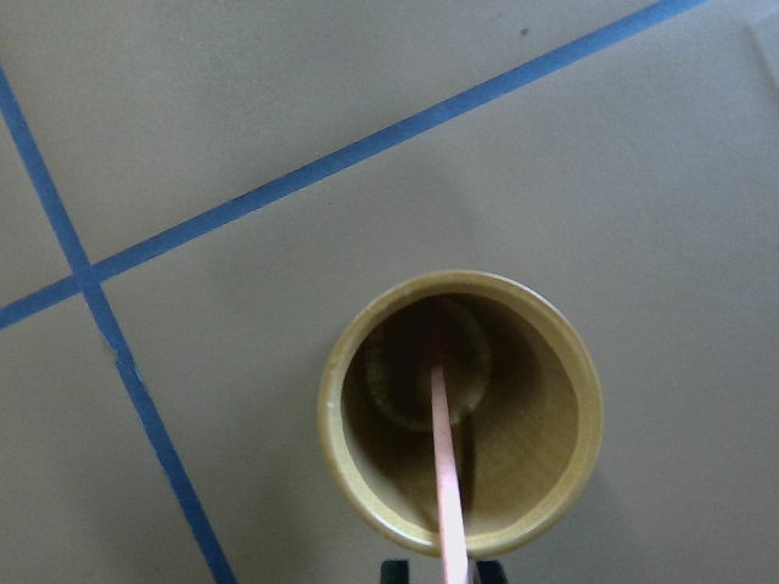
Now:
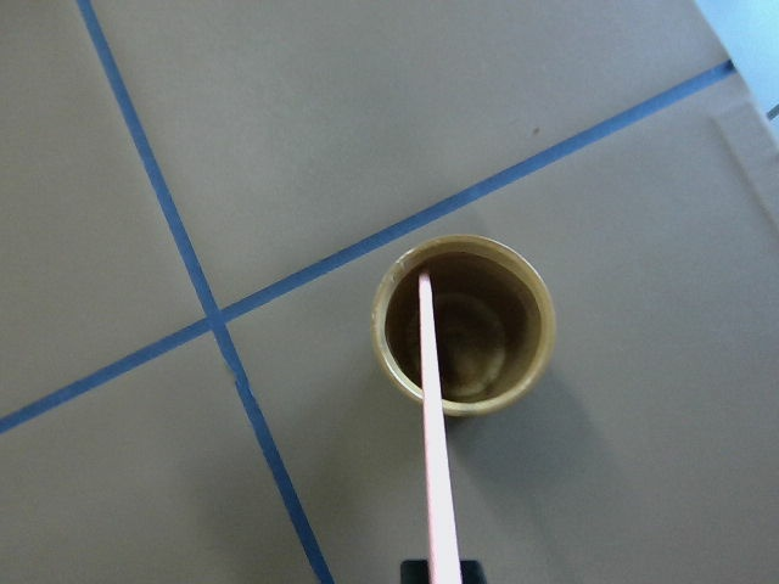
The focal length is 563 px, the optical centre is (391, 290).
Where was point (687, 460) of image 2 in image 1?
[689, 460]
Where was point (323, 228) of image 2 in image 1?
[234, 155]
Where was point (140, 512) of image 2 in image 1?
out of view
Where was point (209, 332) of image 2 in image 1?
[78, 295]
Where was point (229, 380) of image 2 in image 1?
[107, 359]
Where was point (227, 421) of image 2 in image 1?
[105, 414]
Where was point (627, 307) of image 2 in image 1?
[629, 270]
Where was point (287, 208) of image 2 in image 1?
[185, 126]
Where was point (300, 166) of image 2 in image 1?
[202, 66]
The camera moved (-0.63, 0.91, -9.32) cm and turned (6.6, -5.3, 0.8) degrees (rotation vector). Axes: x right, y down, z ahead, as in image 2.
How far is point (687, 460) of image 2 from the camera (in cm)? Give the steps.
In image 1: (689, 460)
Lens distortion: small
Without the rotation = (689, 460) rotated by (-6.6, 5.3, -0.8) degrees = (778, 541)
Shift in x = 778 - 687 = 91 px
Pixels from centre = 778 - 391 = 387 px
Depth = (focal length · move right - pixels from centre · move ahead) / shift = (563 · (-0.63) - 387 · (-9.32)) / 91 = (-354.69 - (-3606.84)) / 91 = 3252.15 / 91 = 35.7 cm
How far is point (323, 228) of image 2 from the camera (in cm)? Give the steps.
In image 1: (234, 155)
Lens distortion: small
Without the rotation = (234, 155) rotated by (-6.6, 5.3, -0.8) degrees = (290, 226)
Shift in x = 290 - 323 = -33 px
Pixels from centre = 290 - 391 = -101 px
Depth = (focal length · move right - pixels from centre · move ahead) / shift = (563 · (-0.63) - (-101) · (-9.32)) / (-33) = (-354.69 - 941.32) / (-33) = -1296.01 / (-33) = 39.3 cm
